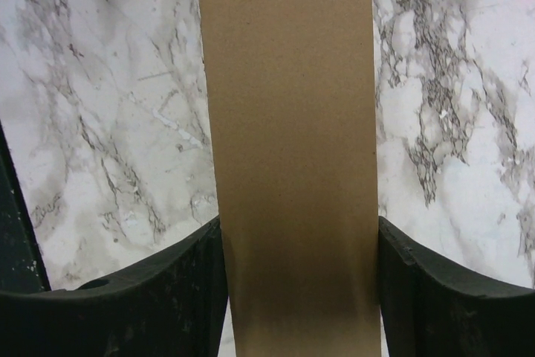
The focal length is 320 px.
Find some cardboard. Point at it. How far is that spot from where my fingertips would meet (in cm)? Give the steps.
Where the fingertips would meet: pixel (303, 221), depth: about 14.9 cm
Cardboard: pixel (290, 63), depth: about 11.2 cm
Ahead = object depth - fingertip depth = 11.2 - 14.9 = -3.7 cm
Right of the fingertips: about -0.3 cm
Down from the fingertips: about -5.9 cm
Total distance = sqrt(ahead^2 + right^2 + down^2) = sqrt((-3.7)^2 + (-0.3)^2 + (-5.9)^2) = 7.0 cm
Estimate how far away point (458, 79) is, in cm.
30.6
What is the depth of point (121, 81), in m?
0.28
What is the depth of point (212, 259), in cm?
11.1
